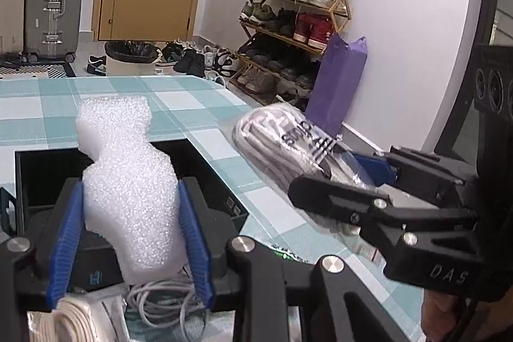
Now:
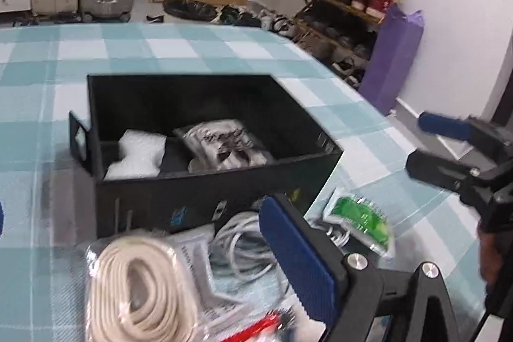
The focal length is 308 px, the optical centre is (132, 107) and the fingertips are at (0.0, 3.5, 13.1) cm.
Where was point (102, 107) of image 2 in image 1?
[30, 177]
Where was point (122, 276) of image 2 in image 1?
[49, 328]
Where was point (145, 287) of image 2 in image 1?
[69, 336]
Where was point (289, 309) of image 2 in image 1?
out of view
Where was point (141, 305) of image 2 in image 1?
out of view
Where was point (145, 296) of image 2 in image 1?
out of view
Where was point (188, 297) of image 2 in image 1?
out of view
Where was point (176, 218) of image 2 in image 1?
[94, 279]
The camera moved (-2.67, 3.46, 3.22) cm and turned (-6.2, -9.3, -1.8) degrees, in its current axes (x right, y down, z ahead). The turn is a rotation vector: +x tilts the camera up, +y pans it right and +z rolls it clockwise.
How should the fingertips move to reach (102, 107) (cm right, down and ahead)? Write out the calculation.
In image 1: (30, 177)
Lens distortion: too large to triangulate
Estimated depth ~ 26.9 cm
Right of the camera = (x - centre x) * depth / focal length = (102 - 132) * 26.9 / 308 = -2.6 cm
Down from the camera = (y - centre y) * depth / focal length = (107 - 107) * 26.9 / 308 = 0.0 cm
Offset = (right, down, depth) - fingertips = (-2.6, 0.0, 26.9) - (0.0, 3.5, 13.1) = (-2.6, -3.5, 13.8) cm
Between the fingers? no
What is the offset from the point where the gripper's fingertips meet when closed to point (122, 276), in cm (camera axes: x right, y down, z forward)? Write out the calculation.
In image 1: (49, 328)
Lens distortion: too large to triangulate
Estimated depth ~ 15.7 cm
Right of the camera ~ -0.6 cm
Down from the camera ~ 9.7 cm
Offset = (right, down, depth) - fingertips = (-0.6, 9.7, 15.7) - (0.0, 3.5, 13.1) = (-0.6, 6.2, 2.6) cm
Between the fingers? no
